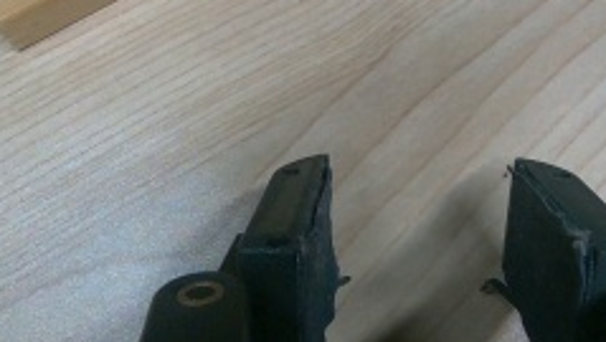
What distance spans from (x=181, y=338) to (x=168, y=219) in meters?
0.057

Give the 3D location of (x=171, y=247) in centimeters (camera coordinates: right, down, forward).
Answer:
(-2.6, 1.6, 11.6)

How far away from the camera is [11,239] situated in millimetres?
120

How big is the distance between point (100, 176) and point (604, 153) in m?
0.109

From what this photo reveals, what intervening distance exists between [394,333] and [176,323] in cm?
5.3

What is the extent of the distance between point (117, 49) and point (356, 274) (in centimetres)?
7.6

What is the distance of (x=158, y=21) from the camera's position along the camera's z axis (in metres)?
0.135

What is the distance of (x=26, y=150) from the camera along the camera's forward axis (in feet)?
0.416

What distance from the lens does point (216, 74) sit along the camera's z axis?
0.129 meters

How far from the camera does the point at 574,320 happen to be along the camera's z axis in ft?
0.224

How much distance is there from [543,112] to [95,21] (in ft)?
0.347

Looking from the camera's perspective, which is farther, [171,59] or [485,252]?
[171,59]

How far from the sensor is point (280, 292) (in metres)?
0.073

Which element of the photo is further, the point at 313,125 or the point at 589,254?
the point at 313,125

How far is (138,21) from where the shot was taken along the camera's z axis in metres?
0.136

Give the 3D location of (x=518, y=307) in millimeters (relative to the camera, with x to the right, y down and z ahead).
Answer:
(42, 27, 101)

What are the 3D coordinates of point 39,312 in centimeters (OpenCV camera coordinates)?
(-5.1, 2.8, 11.4)

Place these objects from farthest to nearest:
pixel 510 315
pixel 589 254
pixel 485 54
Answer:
pixel 485 54 → pixel 510 315 → pixel 589 254

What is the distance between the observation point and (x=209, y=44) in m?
0.132

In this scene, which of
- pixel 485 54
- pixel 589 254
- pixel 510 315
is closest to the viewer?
pixel 589 254

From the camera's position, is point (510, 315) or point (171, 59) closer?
point (510, 315)

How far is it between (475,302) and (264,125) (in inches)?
2.30

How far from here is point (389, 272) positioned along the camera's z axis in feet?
0.360
